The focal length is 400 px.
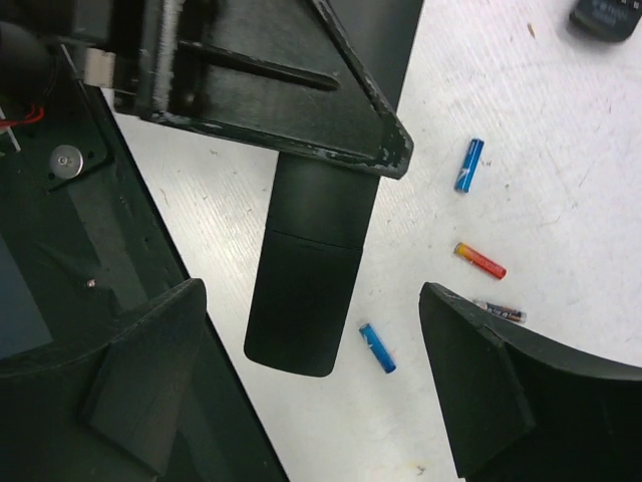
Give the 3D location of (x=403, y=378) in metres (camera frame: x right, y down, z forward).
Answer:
(0.071, 0.116, 0.331)

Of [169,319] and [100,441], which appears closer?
[100,441]

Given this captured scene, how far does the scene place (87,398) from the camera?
7.3 cm

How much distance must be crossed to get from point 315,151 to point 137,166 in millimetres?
272

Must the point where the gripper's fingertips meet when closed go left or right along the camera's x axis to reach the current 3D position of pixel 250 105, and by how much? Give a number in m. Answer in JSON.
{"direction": "left", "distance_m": 0.019}

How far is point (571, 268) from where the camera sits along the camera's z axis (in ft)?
1.051

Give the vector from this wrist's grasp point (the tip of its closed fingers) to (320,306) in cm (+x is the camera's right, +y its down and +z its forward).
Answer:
(0.4, 0.7, 0.3)

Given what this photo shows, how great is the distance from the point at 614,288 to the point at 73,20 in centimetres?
38.7

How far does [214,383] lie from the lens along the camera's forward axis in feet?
1.123

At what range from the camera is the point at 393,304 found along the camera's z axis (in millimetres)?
331

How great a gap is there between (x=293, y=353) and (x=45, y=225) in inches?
12.05

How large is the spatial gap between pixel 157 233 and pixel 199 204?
0.045 metres

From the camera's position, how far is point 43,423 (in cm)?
6.2

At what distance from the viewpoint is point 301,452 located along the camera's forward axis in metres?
0.339

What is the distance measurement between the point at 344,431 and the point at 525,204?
0.242 meters

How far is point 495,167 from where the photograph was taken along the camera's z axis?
1.059ft

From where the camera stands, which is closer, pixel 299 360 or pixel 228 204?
pixel 299 360

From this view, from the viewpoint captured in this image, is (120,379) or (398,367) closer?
(120,379)

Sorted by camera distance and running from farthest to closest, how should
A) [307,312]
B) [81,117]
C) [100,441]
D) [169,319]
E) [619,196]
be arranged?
[81,117], [619,196], [307,312], [169,319], [100,441]

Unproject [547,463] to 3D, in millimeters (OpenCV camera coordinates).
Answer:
(41, 40, 71)

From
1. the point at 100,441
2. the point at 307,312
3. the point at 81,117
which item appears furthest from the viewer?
the point at 81,117

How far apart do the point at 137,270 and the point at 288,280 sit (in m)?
0.243

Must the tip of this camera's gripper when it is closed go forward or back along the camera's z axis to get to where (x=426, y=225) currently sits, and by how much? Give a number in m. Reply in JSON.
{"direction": "forward", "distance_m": 0.178}

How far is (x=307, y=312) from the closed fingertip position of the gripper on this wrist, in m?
0.010

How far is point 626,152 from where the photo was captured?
31.6 centimetres

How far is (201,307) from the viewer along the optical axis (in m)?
0.144

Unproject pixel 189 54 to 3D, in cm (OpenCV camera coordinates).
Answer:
(-3.9, -5.5, 11.6)
